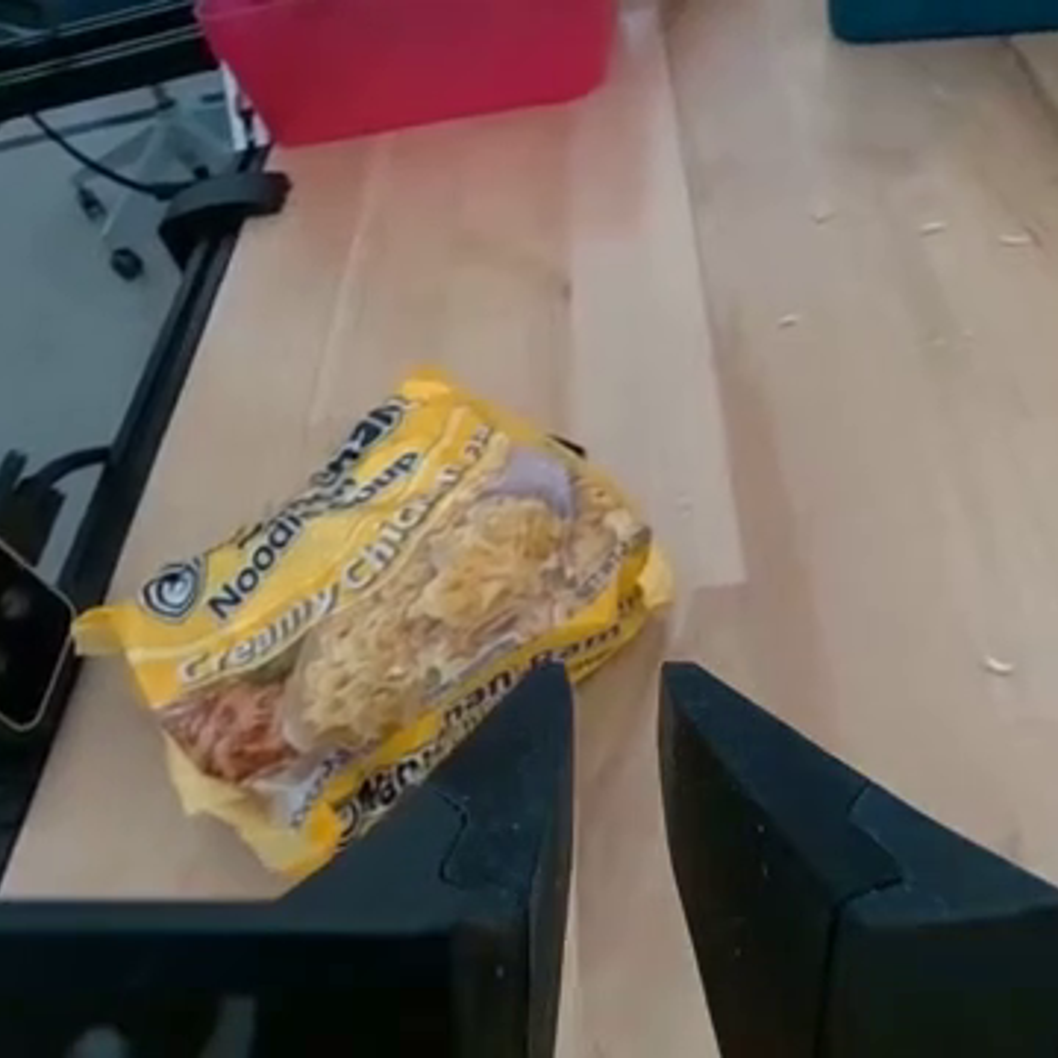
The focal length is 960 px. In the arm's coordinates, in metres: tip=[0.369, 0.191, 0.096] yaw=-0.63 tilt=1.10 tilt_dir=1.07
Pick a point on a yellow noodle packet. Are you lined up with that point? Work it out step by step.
Yellow noodle packet: pixel (327, 645)
Going straight down, the gripper lands at: (716, 989)
Error right in the image ≈ -0.076 m
Error up in the image ≈ 0.067 m
Image right, in the arm's axes = (cos(yaw), sin(yaw)) = (cos(-0.63), sin(-0.63)) = (0.808, -0.589)
Image up, in the arm's axes = (-sin(yaw), cos(yaw)) = (0.589, 0.808)
Move = error right × image right + error up × image up = -0.076 × (0.808, -0.589) + 0.067 × (0.589, 0.808) = (-0.022, 0.099) m
New position = tip + move = (0.369, 0.191) + (-0.022, 0.099) = (0.347, 0.290) m
Distance to move = √((-0.022)² + 0.099²) = 0.101 m
Lined up (within 0.02 m)? 0.101 ≥ 0.02, so no
